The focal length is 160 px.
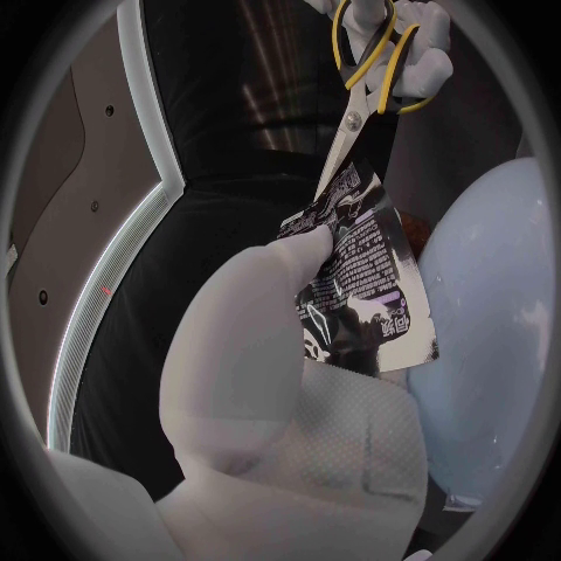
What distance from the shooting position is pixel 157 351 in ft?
2.169

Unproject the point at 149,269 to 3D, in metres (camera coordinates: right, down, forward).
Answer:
(-0.993, -0.074, 0.936)

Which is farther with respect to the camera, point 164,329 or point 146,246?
point 146,246

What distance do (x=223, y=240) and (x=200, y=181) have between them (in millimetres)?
798

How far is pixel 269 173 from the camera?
1.108 meters

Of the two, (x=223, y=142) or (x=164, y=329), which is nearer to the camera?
(x=164, y=329)

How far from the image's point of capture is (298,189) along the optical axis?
1036 millimetres

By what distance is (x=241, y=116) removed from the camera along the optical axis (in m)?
0.860

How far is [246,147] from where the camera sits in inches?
40.10

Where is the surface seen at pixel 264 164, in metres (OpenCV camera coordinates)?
(-0.128, -0.715, 1.071)

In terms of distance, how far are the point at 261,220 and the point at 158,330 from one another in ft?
2.680

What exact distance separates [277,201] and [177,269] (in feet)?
2.503

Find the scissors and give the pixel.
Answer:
(364, 82)

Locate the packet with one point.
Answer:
(361, 279)

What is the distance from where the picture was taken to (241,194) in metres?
1.113

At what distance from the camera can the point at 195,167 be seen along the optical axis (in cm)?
120.1

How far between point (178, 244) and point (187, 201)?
1.425 ft

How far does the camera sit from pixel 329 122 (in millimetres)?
748
